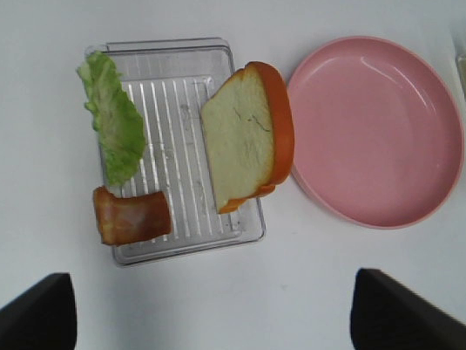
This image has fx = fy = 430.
Trimming one side off the image so that the lettuce at pixel column 116, row 119 is cut out, which side goes, the left or right?
Answer: left
Turn this photo upside down. Is the gripper then to the left or right of the lettuce at pixel column 116, row 119?
Answer: left
A person facing the same way as the camera: which side of the bread at pixel column 247, row 127 is the bacon strip at pixel column 136, row 219 on for them, right or left?
Answer: left
If someone meant to list the bacon strip at pixel column 136, row 219 and the bread at pixel column 247, row 127 from right to left but mistakenly went left to right, which would they name first, the bread at pixel column 247, row 127 or the bacon strip at pixel column 136, row 219?
Answer: the bacon strip
